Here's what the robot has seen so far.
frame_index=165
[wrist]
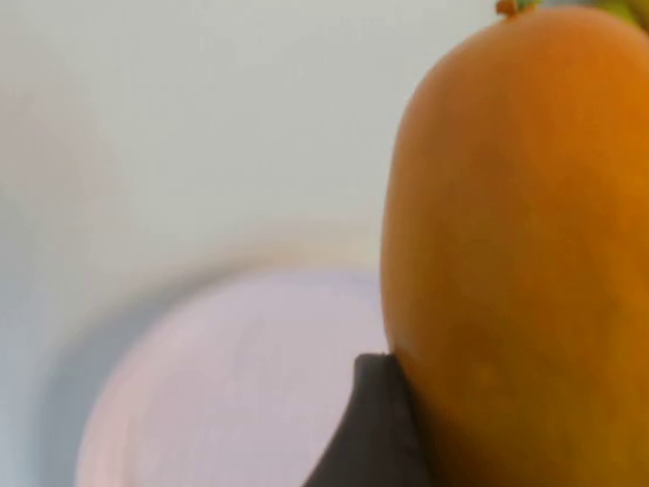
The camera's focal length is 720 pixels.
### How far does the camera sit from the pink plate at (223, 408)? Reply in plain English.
Maybe 0.285 m.

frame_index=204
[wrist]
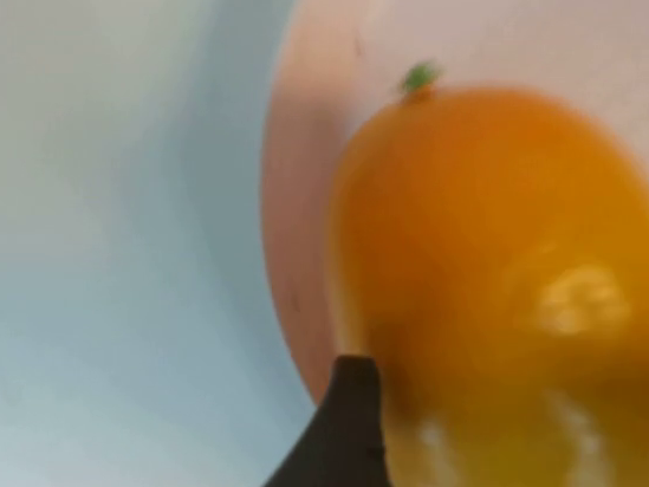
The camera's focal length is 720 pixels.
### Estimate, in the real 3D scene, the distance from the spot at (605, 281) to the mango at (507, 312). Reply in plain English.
Just about 0.016 m.

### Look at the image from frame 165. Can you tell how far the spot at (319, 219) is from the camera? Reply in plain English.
It's 0.289 m away.

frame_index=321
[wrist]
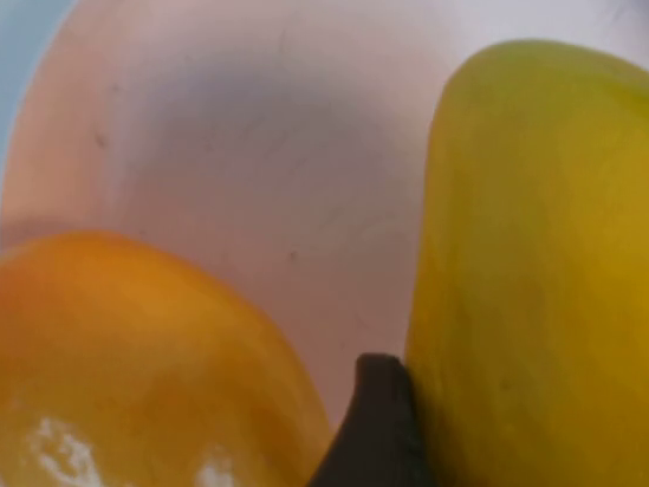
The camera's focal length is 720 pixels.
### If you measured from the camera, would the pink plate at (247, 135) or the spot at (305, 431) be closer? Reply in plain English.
The spot at (305, 431), I think.

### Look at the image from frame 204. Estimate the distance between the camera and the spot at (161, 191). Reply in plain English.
0.189 m.

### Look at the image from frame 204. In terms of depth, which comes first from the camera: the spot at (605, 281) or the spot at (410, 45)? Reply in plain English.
The spot at (605, 281).

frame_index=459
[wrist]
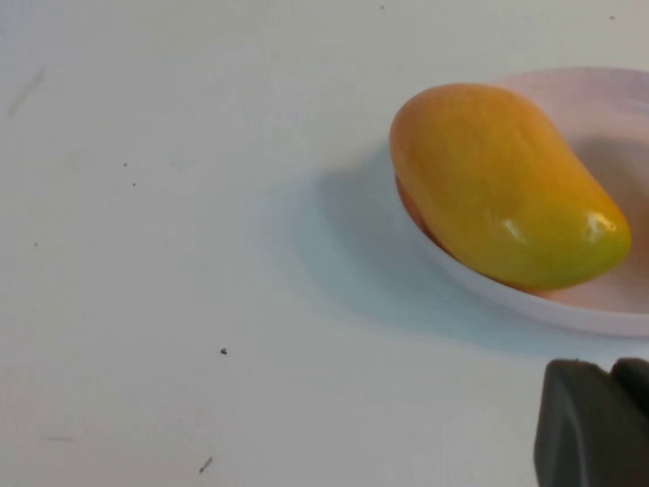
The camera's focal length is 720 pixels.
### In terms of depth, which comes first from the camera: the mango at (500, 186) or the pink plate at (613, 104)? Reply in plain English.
The mango is closer.

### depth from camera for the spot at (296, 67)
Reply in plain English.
Its depth is about 0.469 m.

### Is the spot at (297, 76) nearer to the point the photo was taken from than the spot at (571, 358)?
nope

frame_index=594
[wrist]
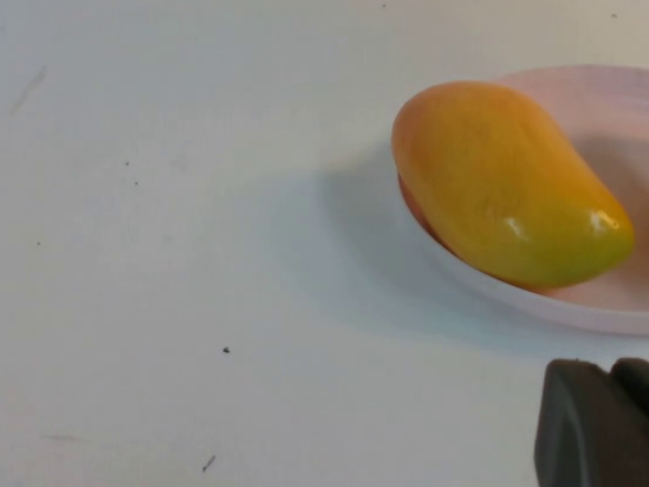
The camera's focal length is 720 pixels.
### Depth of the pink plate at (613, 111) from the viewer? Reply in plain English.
Roughly 0.385 m.

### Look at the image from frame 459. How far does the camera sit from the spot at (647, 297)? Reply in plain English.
Looks like 0.289 m.

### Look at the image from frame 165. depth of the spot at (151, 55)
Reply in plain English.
Estimated at 0.286 m.

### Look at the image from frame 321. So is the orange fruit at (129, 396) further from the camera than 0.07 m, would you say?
yep

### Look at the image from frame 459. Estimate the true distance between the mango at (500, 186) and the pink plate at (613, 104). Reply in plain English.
Roughly 0.158 m in a straight line.

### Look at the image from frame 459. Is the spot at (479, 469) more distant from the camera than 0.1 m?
yep

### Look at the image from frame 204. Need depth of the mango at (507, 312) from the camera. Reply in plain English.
Roughly 0.113 m from the viewpoint.

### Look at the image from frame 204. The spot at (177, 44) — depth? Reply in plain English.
Roughly 0.179 m from the viewpoint.

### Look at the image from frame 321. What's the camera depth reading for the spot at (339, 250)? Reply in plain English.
The camera is 0.173 m from the spot at (339, 250).

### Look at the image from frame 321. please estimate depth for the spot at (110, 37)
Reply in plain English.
Estimated at 0.167 m.

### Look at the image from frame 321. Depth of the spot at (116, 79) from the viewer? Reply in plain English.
It's roughly 0.169 m from the lens.

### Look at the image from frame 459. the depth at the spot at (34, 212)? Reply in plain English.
Somewhere near 0.370 m.

